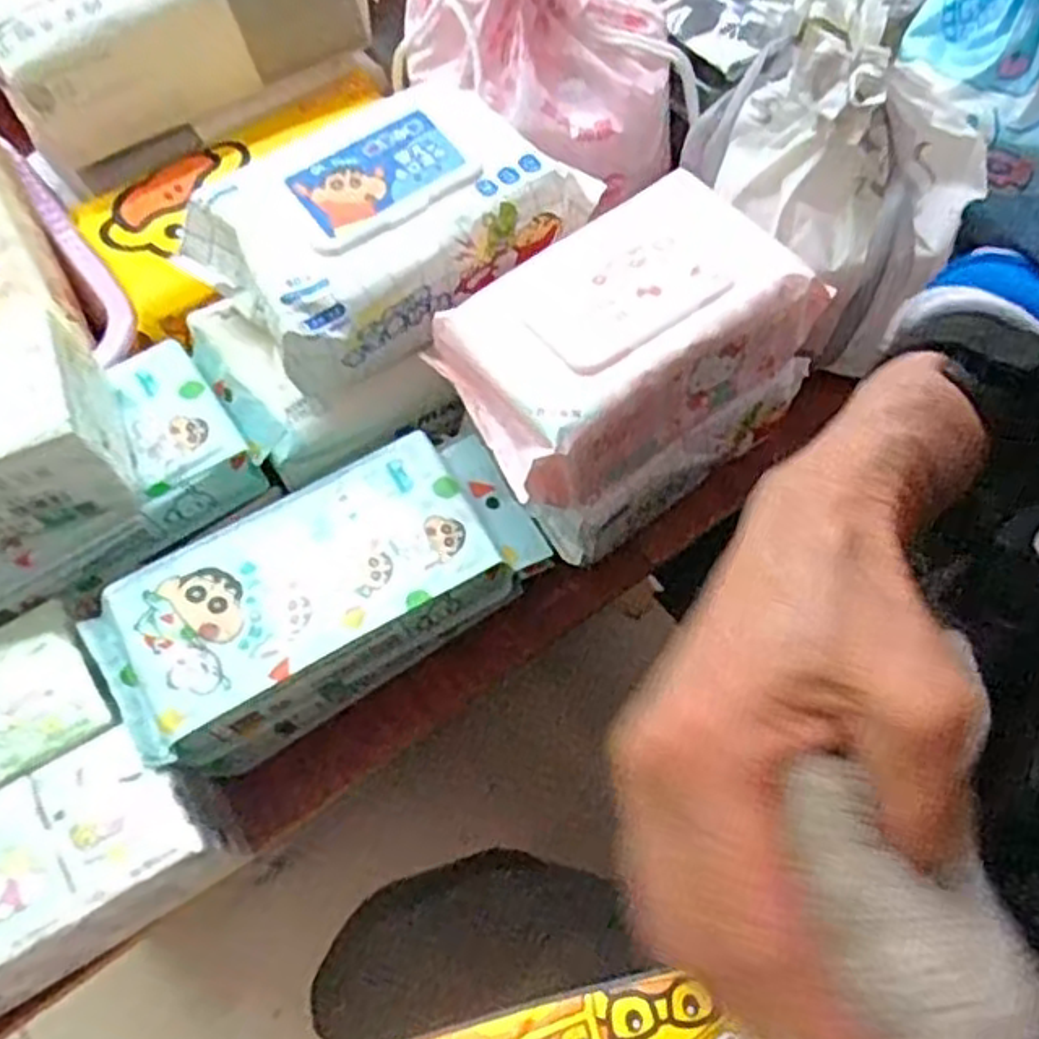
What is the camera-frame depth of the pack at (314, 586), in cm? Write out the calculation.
Edges: (117, 711), (513, 499)
Real span across the view ≈ 22.7 cm
Apparent span = √((513 - 117)² + (711 - 499)²) = 449 px
Focal length ≈ 920 px
Depth = focal length · real span / apparent span = 920 · 22.7 / 449 = 46.5 cm
